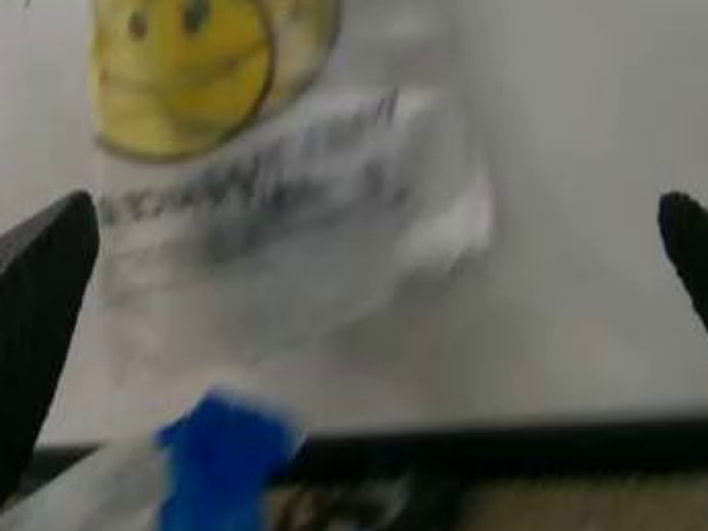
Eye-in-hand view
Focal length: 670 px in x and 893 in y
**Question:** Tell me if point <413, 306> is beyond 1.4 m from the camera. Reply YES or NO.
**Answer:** NO.

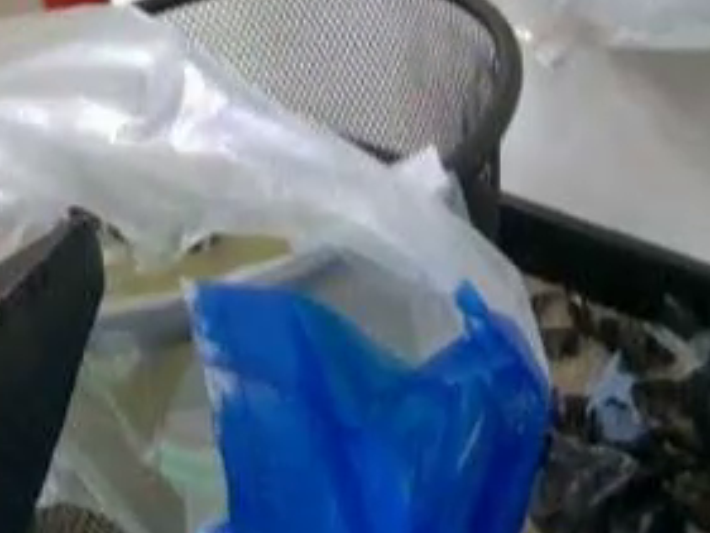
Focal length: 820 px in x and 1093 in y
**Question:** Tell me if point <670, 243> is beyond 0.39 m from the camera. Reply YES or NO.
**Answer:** YES.

